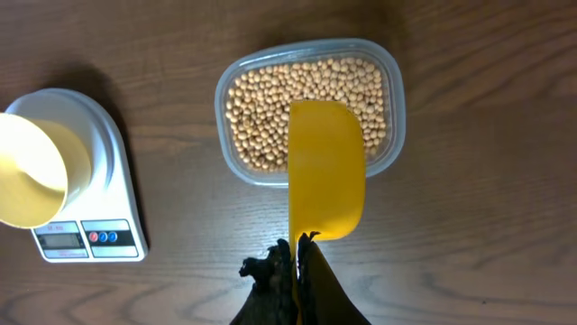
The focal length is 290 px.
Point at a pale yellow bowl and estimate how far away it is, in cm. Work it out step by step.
Position in the image: (45, 162)
Endpoints: (45, 121), (45, 223)
Span in pixels = 223 - 121 = 102 px
Actual span ~ 10.7 cm
Distance from the camera = focal length * actual span / span in pixels = 290 * 10.7 / 102 = 30.4 cm
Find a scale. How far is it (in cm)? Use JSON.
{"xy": [93, 234], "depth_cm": 36.8}
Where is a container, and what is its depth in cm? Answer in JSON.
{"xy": [311, 51], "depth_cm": 24.4}
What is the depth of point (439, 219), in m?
0.320
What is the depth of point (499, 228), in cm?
31.2
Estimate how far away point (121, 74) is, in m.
0.343
